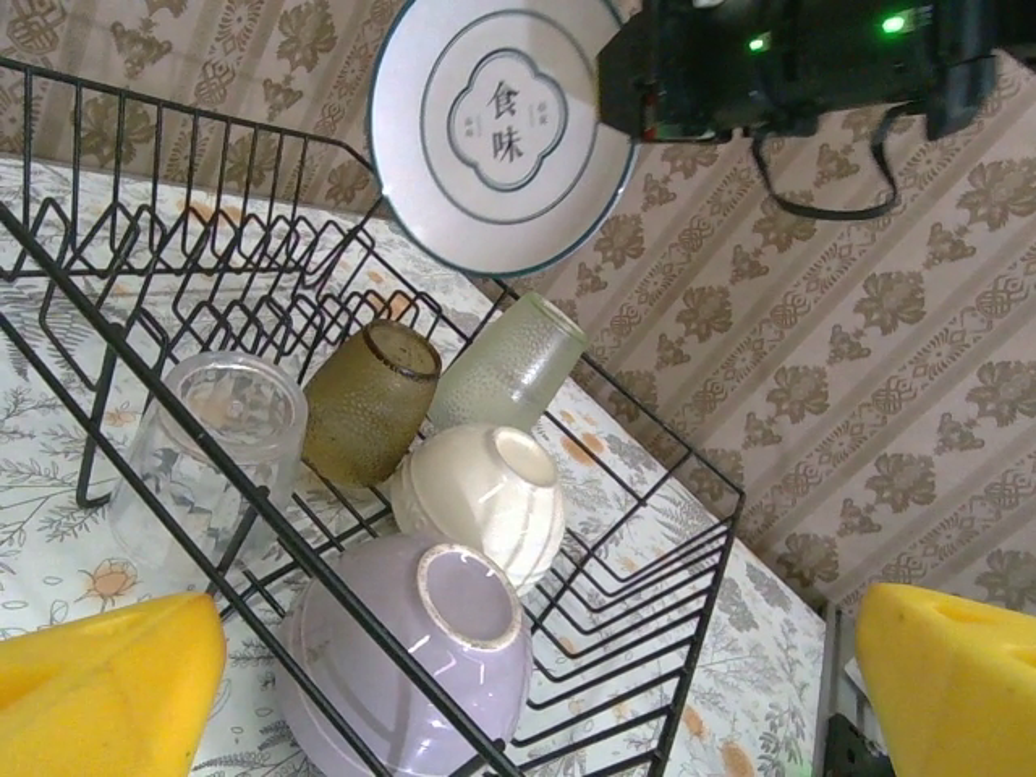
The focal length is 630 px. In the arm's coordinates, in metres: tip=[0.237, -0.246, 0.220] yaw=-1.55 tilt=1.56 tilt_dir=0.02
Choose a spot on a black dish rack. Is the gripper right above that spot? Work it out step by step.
Black dish rack: pixel (162, 470)
Going straight down, the gripper lands: below the image
Gap right in the image ≈ -0.085 m
Gap up in the image ≈ 0.132 m
Image right, in the arm's axes = (cos(yaw), sin(yaw)) = (cos(-1.55), sin(-1.55)) = (0.021, -1.000)
Image up, in the arm's axes = (-sin(yaw), cos(yaw)) = (1.000, 0.021)
Move = gap right × image right + gap up × image up = -0.085 × (0.021, -1.000) + 0.132 × (1.000, 0.021) = (0.130, 0.088) m
Target = tip + move = (0.237, -0.246) + (0.130, 0.088) = (0.367, -0.158) m
Length of the move = √(0.130² + 0.088²) = 0.157 m
Lined up (within 0.02 m)? 0.157 ≥ 0.02, so no
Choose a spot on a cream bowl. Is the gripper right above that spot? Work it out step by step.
Cream bowl: pixel (481, 494)
Going straight down, the gripper lands: below the image
Gap right in the image ≈ 0.050 m
Gap up in the image ≈ 0.217 m
Image right, in the arm's axes = (cos(yaw), sin(yaw)) = (cos(-1.55), sin(-1.55)) = (0.021, -1.000)
Image up, in the arm's axes = (-sin(yaw), cos(yaw)) = (1.000, 0.021)
Move = gap right × image right + gap up × image up = 0.050 × (0.021, -1.000) + 0.217 × (1.000, 0.021) = (0.218, -0.045) m
Target = tip + move = (0.237, -0.246) + (0.218, -0.045) = (0.455, -0.291) m
Length of the move = √(0.218² + (-0.045)²) = 0.223 m
Lined up (within 0.02 m)? 0.223 ≥ 0.02, so no
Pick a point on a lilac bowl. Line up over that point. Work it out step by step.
Lilac bowl: pixel (360, 680)
Going straight down, the gripper lands: below the image
Gap right in the image ≈ 0.015 m
Gap up in the image ≈ 0.091 m
Image right, in the arm's axes = (cos(yaw), sin(yaw)) = (cos(-1.55), sin(-1.55)) = (0.021, -1.000)
Image up, in the arm's axes = (-sin(yaw), cos(yaw)) = (1.000, 0.021)
Move = gap right × image right + gap up × image up = 0.015 × (0.021, -1.000) + 0.091 × (1.000, 0.021) = (0.091, -0.013) m
Target = tip + move = (0.237, -0.246) + (0.091, -0.013) = (0.328, -0.259) m
Length of the move = √(0.091² + (-0.013)²) = 0.092 m
Lined up already (within 0.02 m)? 0.092 ≥ 0.02, so no
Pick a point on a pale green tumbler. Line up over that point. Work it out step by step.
Pale green tumbler: pixel (507, 365)
Going straight down, the gripper lands: below the image
Gap right in the image ≈ 0.046 m
Gap up in the image ≈ 0.336 m
Image right, in the arm's axes = (cos(yaw), sin(yaw)) = (cos(-1.55), sin(-1.55)) = (0.021, -1.000)
Image up, in the arm's axes = (-sin(yaw), cos(yaw)) = (1.000, 0.021)
Move = gap right × image right + gap up × image up = 0.046 × (0.021, -1.000) + 0.336 × (1.000, 0.021) = (0.337, -0.039) m
Target = tip + move = (0.237, -0.246) + (0.337, -0.039) = (0.574, -0.285) m
Length of the move = √(0.337² + (-0.039)²) = 0.339 m
Lined up already (within 0.02 m)? 0.339 ≥ 0.02, so no
